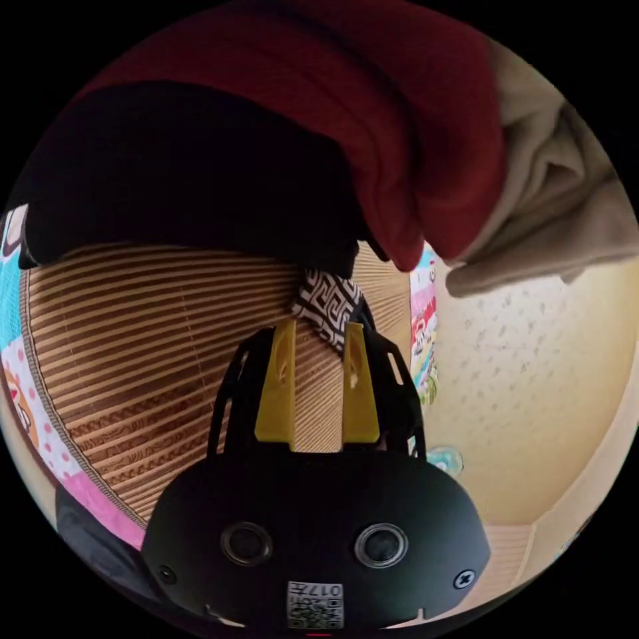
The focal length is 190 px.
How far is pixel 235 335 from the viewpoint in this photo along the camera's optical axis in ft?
0.518

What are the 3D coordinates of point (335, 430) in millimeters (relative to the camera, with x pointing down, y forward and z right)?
(177, 291, 20)

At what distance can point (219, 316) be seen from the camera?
14.6 cm

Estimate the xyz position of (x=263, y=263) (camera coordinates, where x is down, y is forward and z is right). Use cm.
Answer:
(-6.3, 17.4, -5.9)

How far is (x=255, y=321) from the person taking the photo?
173mm

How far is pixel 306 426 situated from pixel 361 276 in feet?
0.880

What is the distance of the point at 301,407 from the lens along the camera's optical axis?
229mm

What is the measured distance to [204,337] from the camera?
135mm

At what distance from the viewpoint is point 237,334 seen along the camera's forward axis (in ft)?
0.523

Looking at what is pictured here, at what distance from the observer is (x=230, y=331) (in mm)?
154

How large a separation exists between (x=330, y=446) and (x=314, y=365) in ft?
0.528

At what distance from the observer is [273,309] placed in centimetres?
18.8

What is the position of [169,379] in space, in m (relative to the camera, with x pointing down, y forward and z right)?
(0.037, 0.104, -0.110)
